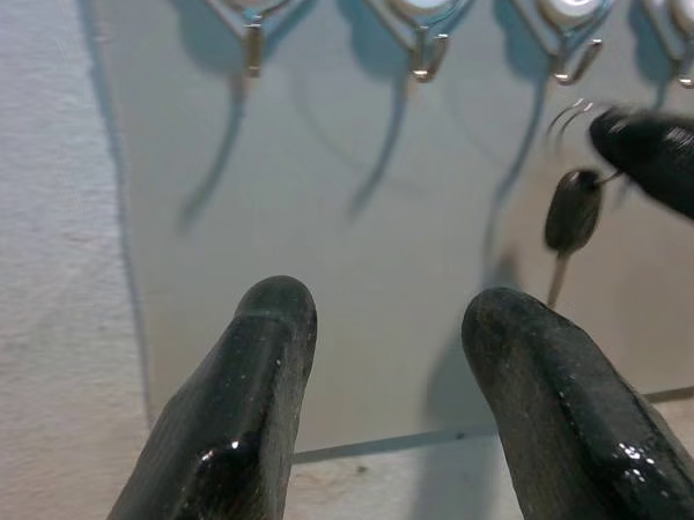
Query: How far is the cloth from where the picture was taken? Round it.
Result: not visible
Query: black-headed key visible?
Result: yes
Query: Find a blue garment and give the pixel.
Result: can't see any blue garment
